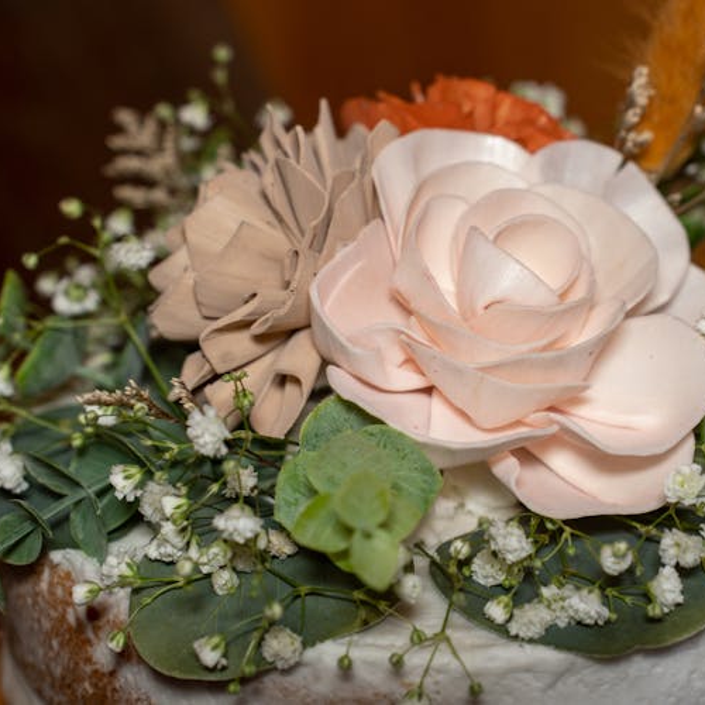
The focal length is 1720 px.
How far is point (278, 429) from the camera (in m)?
0.30
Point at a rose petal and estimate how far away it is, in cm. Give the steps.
Pixel: (643, 388)
Edge pixels: (584, 440), (702, 339)
Apparent span = sqrt((702 - 584)^2 + (440 - 339)^2) = 155 px
Physical span ≈ 2.7 cm
Distance from the camera = focal length * physical span / apparent span = 1720 * 2.7 / 155 = 30.0 cm
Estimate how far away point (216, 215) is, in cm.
31.4
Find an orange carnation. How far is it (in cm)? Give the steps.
Pixel: (458, 113)
Edge pixels: (346, 102), (574, 136)
Apparent span = sqrt((574 - 346)^2 + (136 - 102)^2) = 231 px
Physical span ≈ 4.6 cm
Distance from the camera = focal length * physical span / apparent span = 1720 * 4.6 / 231 = 34.3 cm
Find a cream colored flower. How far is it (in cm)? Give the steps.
Pixel: (265, 264)
Edge pixels: (212, 402), (325, 103)
Apparent span = sqrt((325 - 212)^2 + (402 - 103)^2) = 320 px
Physical span ≈ 5.7 cm
Distance from the camera = focal length * physical span / apparent span = 1720 * 5.7 / 320 = 30.6 cm
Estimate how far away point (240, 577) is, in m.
0.30
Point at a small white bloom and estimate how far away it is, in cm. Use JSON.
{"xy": [3, 463], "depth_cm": 31.1}
